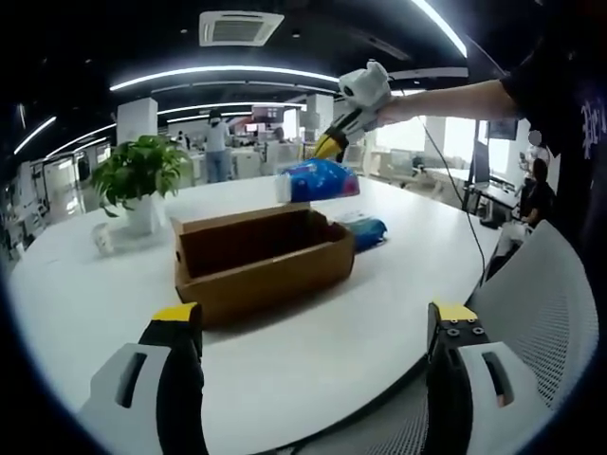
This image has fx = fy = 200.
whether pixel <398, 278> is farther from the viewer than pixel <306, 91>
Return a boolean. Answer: false
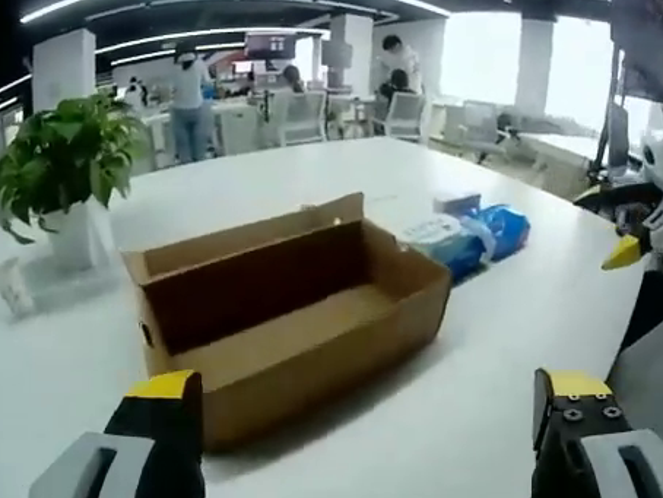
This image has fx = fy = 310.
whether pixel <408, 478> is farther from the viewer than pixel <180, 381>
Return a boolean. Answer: true
